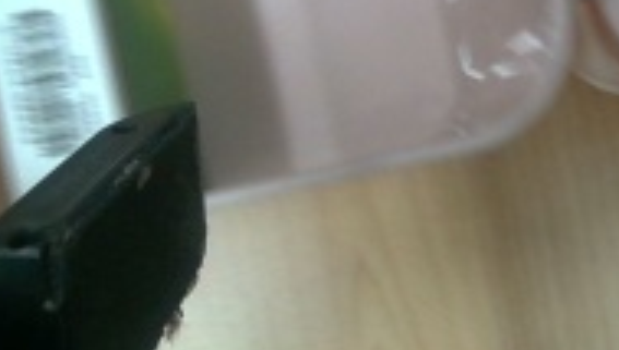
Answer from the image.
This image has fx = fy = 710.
Q: Determine whether the surface at (18, 230) is positioned at a distance of less than 4 centimeters from the camera.
A: No
Q: Determine whether the surface at (316, 63) is positioned at a distance of less than 16 centimeters from the camera.
A: No
Q: Determine whether the surface at (266, 338) is positioned at a distance of less than 20 centimeters from the camera.
A: No
Q: Determine whether the surface at (270, 292) is positioned at a distance of less than 50 centimeters from the camera.
A: Yes
Q: Determine whether the surface at (345, 47) is positioned at a distance of less than 50 centimeters from the camera.
A: Yes
Q: Determine whether the surface at (368, 286) is positioned at a distance of less than 37 centimeters from the camera.
A: Yes
Q: The surface at (207, 279) is how far from the camera? [centimeters] Just the number.
A: 27.4
